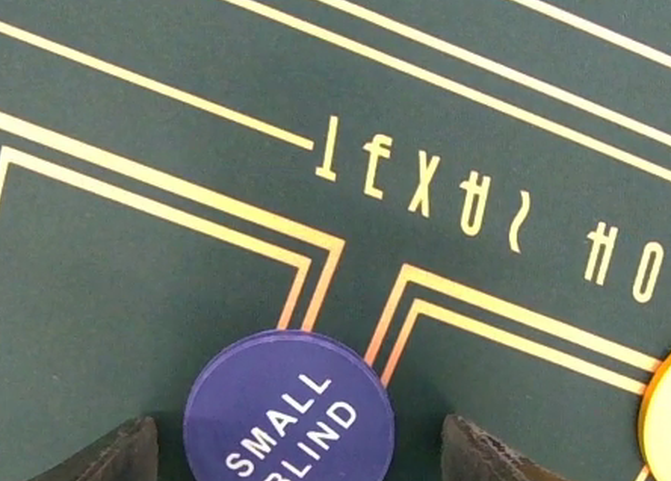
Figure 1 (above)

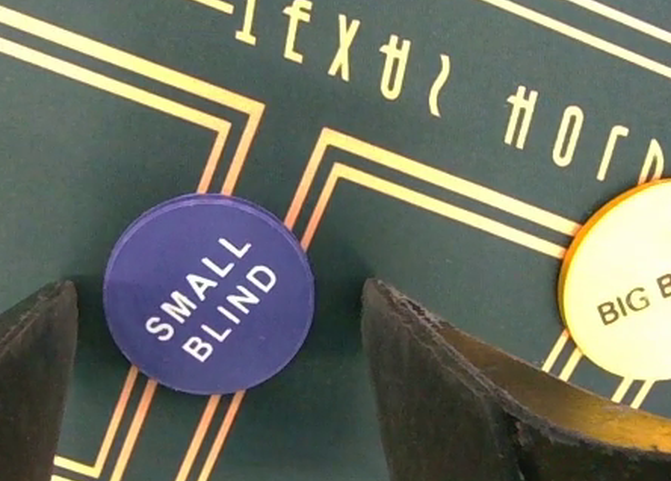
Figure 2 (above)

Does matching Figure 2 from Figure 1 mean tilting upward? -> no
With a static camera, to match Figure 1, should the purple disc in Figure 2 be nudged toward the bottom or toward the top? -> toward the bottom
